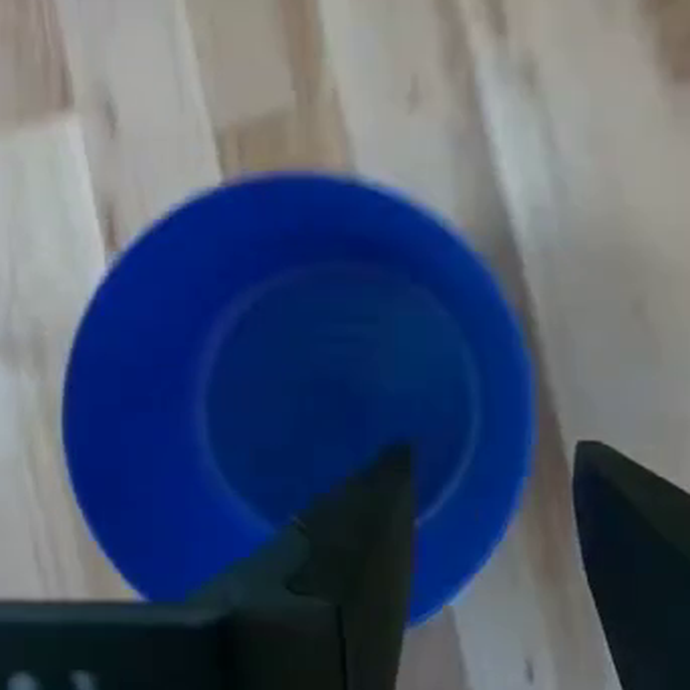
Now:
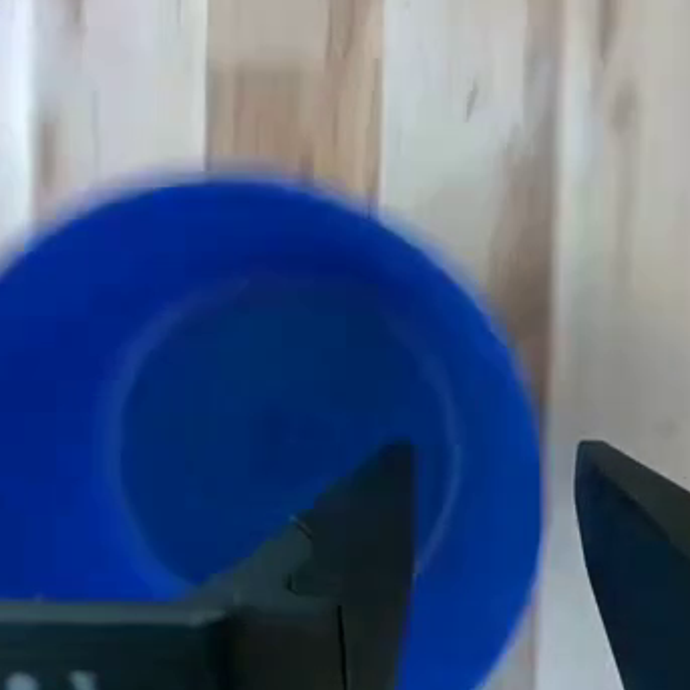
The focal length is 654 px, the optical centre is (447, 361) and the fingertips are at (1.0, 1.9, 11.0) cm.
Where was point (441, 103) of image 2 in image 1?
[389, 106]
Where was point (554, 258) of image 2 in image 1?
[505, 196]
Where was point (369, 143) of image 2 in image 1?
[343, 149]
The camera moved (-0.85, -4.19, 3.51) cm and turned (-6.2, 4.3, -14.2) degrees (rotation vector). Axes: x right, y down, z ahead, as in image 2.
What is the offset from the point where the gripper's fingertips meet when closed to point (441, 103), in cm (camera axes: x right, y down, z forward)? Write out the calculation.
In image 1: (389, 106)
Lens distortion: small
Without the rotation = (389, 106) rotated by (6.2, -4.3, 14.2) degrees = (413, 6)
Parallax in y = 6 - 103 = -97 px
Pixels from centre = 6 - 361 = -355 px
Depth = (focal length · move down - pixels from centre · move ahead) / parallax = (654 · (-4.19) - (-355) · 3.51) / (-97) = (-2740.26 - (-1246.05)) / (-97) = -1494.21 / (-97) = 15.4 cm
Right of the camera = (x - centre x) · depth / focal length = (441 - 447) · 15.4 / 654 = -0.1 cm
Down from the camera = (y - centre y) · depth / focal length = (103 - 361) · 15.4 / 654 = -6.1 cm
Offset = (right, down, depth) - fingertips = (-0.1, -6.1, 15.4) - (1.0, 1.9, 11.0) = (-1.1, -8.0, 4.4) cm
Would the fingertips close on that exact spot? no
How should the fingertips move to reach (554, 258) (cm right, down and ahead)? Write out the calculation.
In image 1: (505, 196)
Lens distortion: small
Without the rotation = (505, 196) rotated by (6.2, -4.3, 14.2) degrees = (506, 134)
Parallax in y = 134 - 258 = -124 px
Pixels from centre = 134 - 361 = -227 px
Depth = (focal length · move down - pixels from centre · move ahead) / parallax = (654 · (-4.19) - (-227) · 3.51) / (-124) = (-2740.26 - (-796.77)) / (-124) = -1943.49 / (-124) = 15.7 cm
Right of the camera = (x - centre x) · depth / focal length = (554 - 447) · 15.7 / 654 = 2.6 cm
Down from the camera = (y - centre y) · depth / focal length = (258 - 361) · 15.7 / 654 = -2.5 cm
Offset = (right, down, depth) - fingertips = (2.6, -2.5, 15.7) - (1.0, 1.9, 11.0) = (1.6, -4.4, 4.7) cm
Would the fingertips close on that exact spot? no
